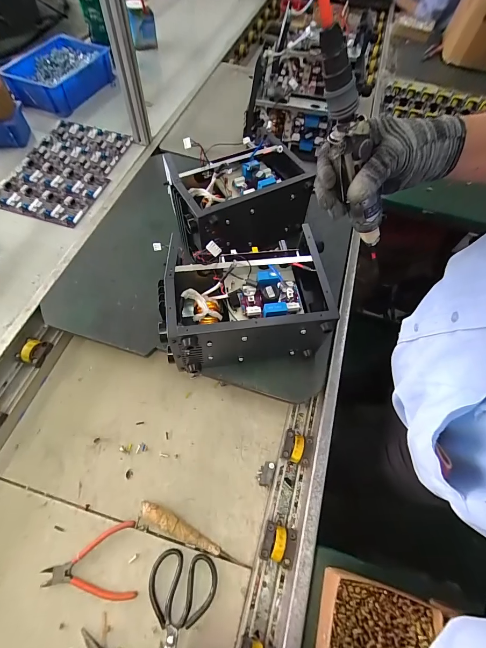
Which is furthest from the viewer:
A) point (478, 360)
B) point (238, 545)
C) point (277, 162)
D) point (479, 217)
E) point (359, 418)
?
point (359, 418)

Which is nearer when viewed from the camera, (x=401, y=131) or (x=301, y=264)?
(x=401, y=131)

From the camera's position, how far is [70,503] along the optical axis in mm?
540

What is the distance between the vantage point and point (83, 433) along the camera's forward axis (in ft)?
1.957

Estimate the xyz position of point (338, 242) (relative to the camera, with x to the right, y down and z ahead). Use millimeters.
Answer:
(236, -202, 761)

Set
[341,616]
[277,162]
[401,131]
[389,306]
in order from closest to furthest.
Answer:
[401,131] → [341,616] → [277,162] → [389,306]

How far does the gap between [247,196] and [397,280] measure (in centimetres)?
114.1

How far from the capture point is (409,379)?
0.401 metres

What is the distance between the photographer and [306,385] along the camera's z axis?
585mm

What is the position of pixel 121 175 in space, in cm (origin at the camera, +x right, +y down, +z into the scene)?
(-33.7, -41.0, 85.0)

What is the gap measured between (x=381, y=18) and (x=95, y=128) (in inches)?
71.66

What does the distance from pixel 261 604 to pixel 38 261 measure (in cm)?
78.7

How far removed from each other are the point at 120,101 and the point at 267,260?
751 millimetres

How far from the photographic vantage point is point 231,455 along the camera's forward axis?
1.950 feet

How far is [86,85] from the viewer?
3.485 feet

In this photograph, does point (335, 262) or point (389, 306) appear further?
point (389, 306)

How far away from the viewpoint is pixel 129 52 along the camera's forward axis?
78.4cm

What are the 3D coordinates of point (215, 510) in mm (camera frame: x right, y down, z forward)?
(-49, 334, 551)

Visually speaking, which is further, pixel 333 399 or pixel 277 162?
pixel 277 162

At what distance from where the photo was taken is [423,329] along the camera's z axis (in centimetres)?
38.2

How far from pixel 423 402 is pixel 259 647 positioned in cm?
41.5

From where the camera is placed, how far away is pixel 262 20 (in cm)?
162.4

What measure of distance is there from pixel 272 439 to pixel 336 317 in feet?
0.931
